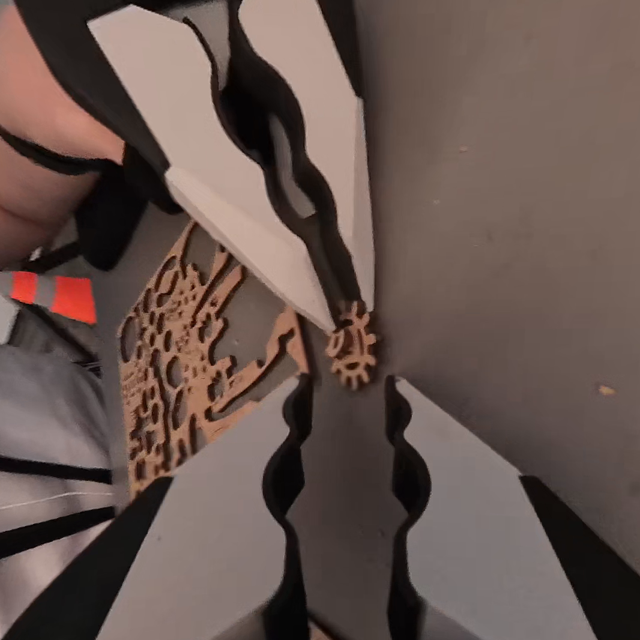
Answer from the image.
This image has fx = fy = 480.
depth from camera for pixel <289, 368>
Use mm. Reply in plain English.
Somewhere near 199 mm.

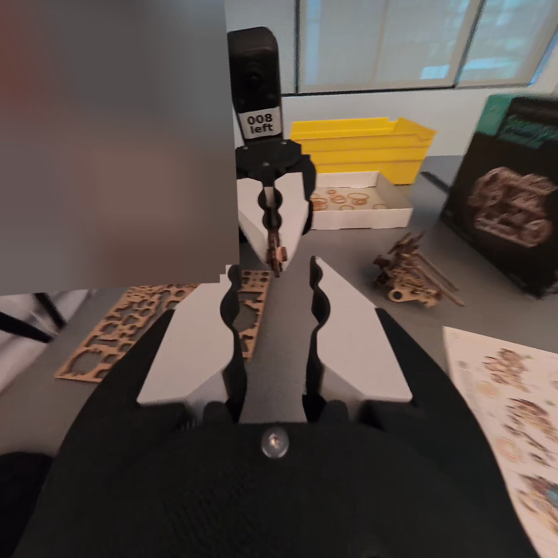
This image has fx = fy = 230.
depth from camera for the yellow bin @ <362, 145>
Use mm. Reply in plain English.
Somewhere near 471 mm.

